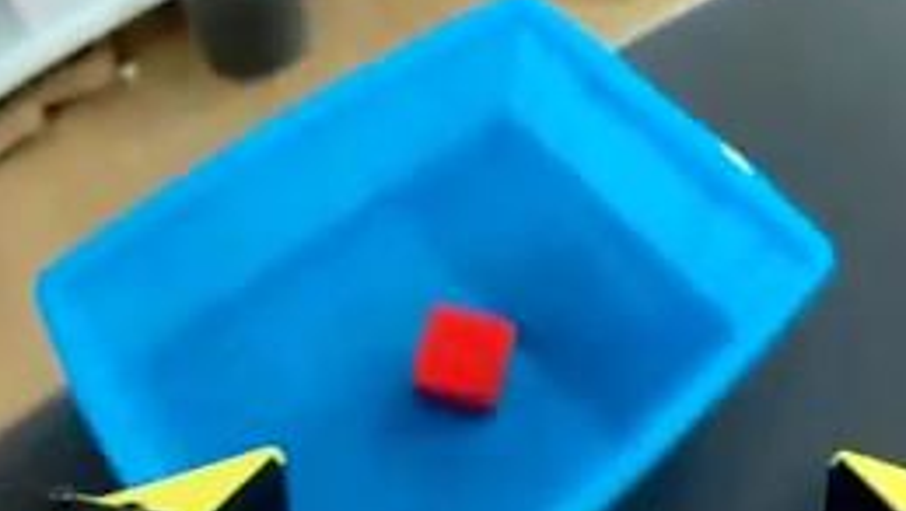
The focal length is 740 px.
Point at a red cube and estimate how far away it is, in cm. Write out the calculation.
Pixel: (466, 348)
Edges: (449, 404), (475, 309)
Span in the image = sqrt((475 - 449)^2 + (404 - 309)^2) = 98 px
True span ≈ 3.5 cm
Depth = focal length * true span / span in the image = 740 * 3.5 / 98 = 26.4 cm
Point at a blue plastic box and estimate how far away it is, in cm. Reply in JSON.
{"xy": [498, 173], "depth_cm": 33.2}
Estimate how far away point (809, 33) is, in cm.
42.6
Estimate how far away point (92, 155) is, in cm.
114.8
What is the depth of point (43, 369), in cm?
92.4
